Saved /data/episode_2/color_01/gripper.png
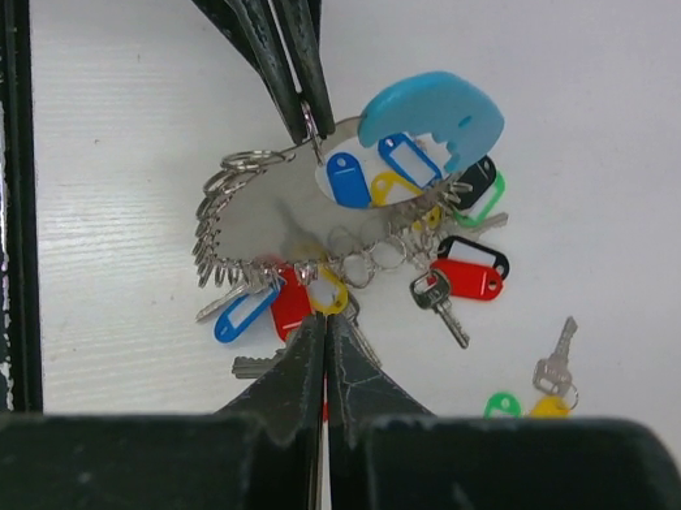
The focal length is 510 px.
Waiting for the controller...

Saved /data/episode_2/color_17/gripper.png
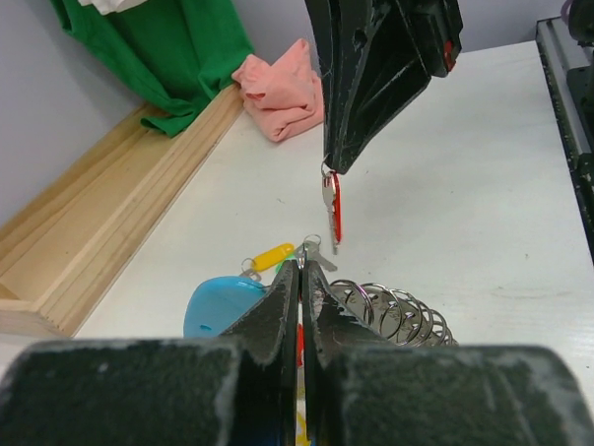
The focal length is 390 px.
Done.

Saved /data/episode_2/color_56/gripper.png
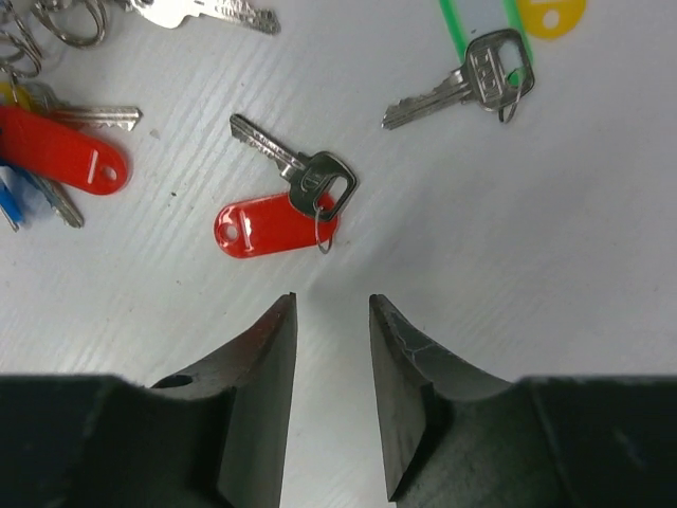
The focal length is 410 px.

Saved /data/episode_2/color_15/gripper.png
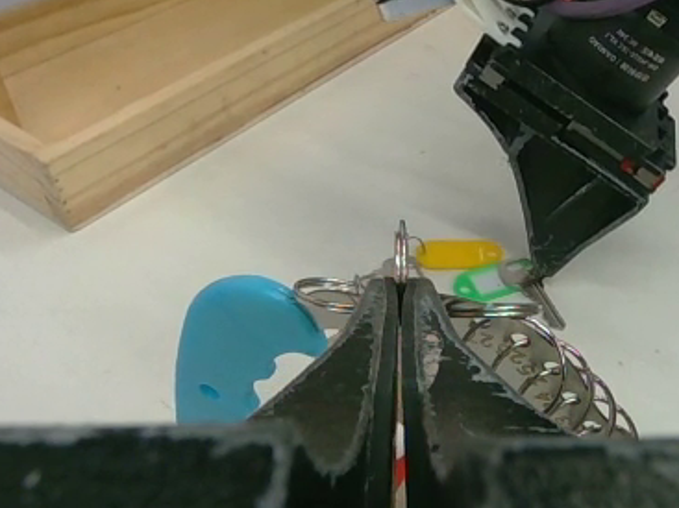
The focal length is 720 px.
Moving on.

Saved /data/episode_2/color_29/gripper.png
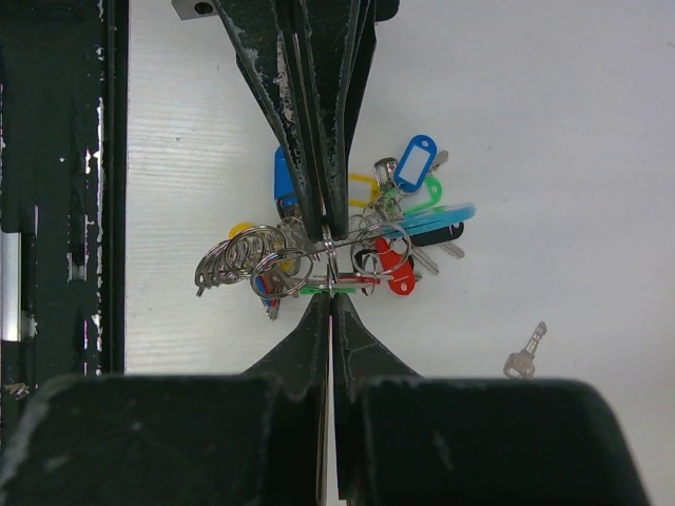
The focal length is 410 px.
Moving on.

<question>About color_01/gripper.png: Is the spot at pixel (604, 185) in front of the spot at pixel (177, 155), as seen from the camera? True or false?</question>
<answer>false</answer>
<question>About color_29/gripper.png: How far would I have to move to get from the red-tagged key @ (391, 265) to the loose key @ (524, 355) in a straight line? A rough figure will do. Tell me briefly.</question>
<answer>~0.14 m</answer>
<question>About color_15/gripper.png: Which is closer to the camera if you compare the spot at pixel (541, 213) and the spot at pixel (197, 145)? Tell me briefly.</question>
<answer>The spot at pixel (541, 213) sits closer.</answer>
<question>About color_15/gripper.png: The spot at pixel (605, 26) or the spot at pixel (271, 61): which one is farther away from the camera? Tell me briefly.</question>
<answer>The spot at pixel (271, 61) is further.</answer>
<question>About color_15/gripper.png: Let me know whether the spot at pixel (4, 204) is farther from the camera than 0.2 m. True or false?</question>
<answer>true</answer>
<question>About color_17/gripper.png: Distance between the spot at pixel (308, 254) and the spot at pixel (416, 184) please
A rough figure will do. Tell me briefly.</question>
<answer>The distance is about 0.14 m.</answer>
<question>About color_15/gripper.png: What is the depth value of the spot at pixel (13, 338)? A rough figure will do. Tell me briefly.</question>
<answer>Depth: 0.39 m.</answer>
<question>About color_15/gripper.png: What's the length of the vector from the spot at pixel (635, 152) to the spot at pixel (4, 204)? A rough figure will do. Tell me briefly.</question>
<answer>Straight line: 0.39 m.</answer>
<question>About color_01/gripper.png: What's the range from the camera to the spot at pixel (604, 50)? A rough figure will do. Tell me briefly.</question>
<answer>The spot at pixel (604, 50) sits about 0.38 m away.</answer>
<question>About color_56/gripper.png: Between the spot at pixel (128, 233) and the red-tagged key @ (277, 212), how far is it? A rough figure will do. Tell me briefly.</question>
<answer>I'd say 0.06 m.</answer>
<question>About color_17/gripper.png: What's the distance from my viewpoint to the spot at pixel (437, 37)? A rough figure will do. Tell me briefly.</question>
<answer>The spot at pixel (437, 37) sits about 0.20 m away.</answer>
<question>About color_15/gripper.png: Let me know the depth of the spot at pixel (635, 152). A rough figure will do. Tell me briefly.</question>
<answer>It's roughly 0.29 m from the lens.</answer>
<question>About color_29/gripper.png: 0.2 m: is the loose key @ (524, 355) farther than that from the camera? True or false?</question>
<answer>true</answer>
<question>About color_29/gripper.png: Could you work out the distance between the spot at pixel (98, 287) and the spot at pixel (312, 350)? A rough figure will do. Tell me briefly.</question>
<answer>0.23 m</answer>
